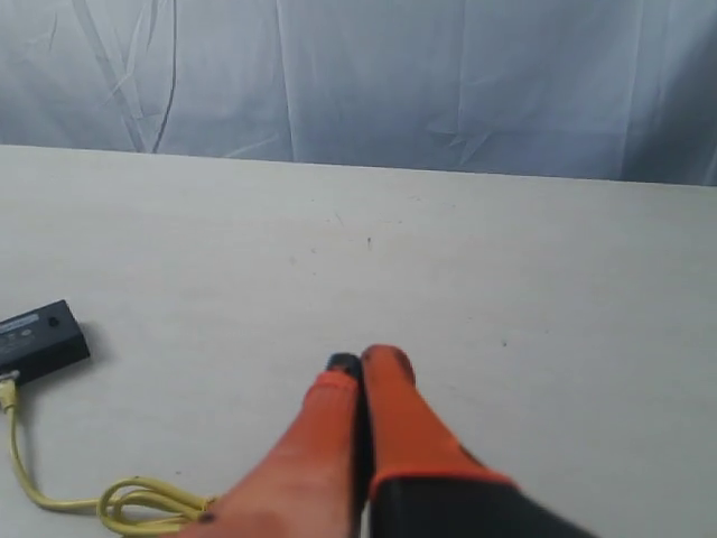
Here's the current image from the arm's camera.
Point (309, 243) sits 0.56m from the camera.
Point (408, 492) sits 0.07m from the camera.
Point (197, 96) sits 0.87m from the camera.
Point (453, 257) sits 0.54m from the camera.
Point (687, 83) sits 0.72m from the camera.
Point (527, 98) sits 0.77m from the camera.
